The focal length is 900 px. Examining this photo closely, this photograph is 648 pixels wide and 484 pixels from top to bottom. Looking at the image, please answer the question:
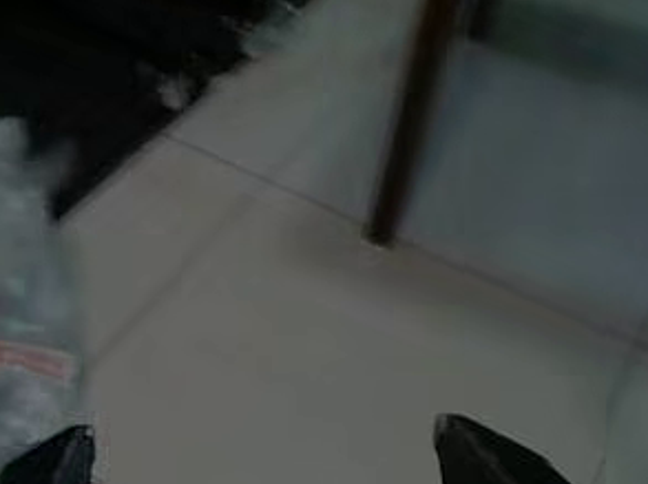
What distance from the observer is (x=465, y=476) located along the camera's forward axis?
0.111 meters

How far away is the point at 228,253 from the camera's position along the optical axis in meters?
1.197

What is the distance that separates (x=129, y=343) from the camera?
3.464 feet

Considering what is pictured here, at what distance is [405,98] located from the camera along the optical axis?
1.070 meters

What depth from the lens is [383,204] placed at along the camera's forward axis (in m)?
1.189

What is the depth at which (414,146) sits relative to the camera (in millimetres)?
1121

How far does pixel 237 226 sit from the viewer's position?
4.050ft

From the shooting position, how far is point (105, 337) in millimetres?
1056

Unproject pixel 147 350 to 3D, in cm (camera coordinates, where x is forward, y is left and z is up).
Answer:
(105.3, 21.0, -12.8)

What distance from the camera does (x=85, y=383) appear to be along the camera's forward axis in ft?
3.296
